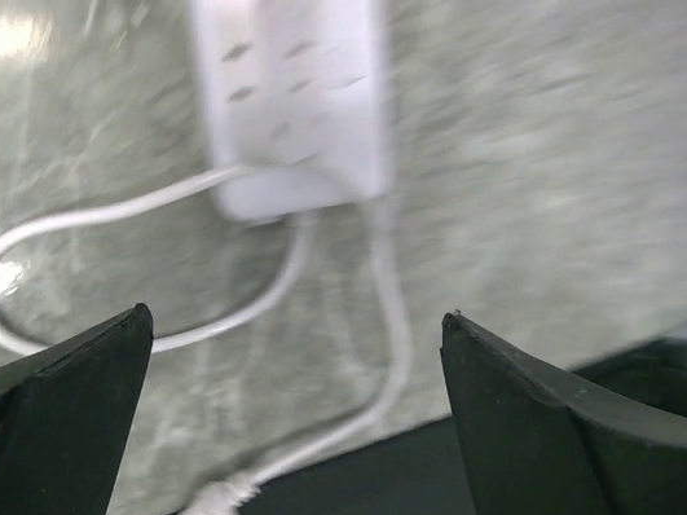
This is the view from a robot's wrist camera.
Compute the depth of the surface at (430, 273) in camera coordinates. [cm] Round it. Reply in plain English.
The surface at (430, 273) has a depth from the camera of 30cm.

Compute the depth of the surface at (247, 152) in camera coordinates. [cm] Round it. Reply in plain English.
The surface at (247, 152) has a depth from the camera of 22cm.

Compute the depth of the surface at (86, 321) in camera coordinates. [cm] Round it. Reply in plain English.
The surface at (86, 321) has a depth from the camera of 23cm.

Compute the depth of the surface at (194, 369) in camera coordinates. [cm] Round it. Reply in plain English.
The surface at (194, 369) has a depth from the camera of 26cm.

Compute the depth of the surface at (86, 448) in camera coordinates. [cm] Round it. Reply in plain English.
The surface at (86, 448) has a depth from the camera of 10cm.

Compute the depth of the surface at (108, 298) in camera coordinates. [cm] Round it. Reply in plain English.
The surface at (108, 298) has a depth from the camera of 23cm.

